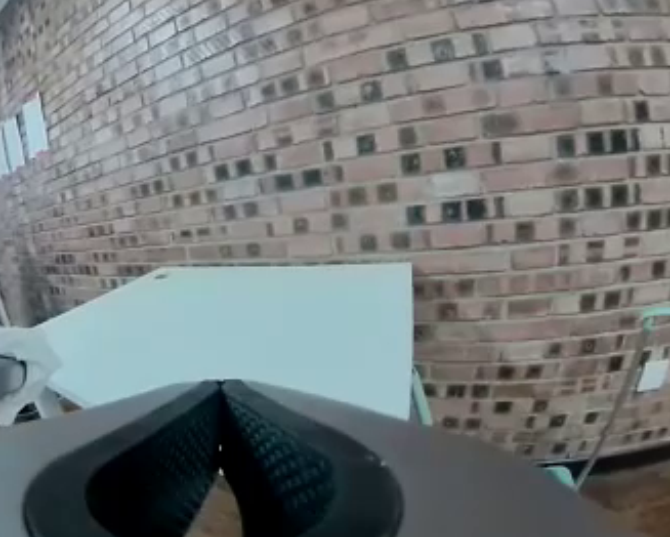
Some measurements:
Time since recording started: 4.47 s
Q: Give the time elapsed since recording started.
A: 4.47 s
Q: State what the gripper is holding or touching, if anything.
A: The gripper doesn't appear to be holding or touching anything.
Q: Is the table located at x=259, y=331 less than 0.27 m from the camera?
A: No.
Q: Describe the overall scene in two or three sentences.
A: A plain white tabletop stands against a brick wall with pinkish bricks and scattered dark ones. Dark gripper fingers fill the bottom of the view, and something white and partly cut off is at the left edge. A slanted leg or pole with a pale green end is on the right, near a small white plate on the wall.
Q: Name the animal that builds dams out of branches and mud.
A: The beaver.
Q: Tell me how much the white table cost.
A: Can't tell from a photo.
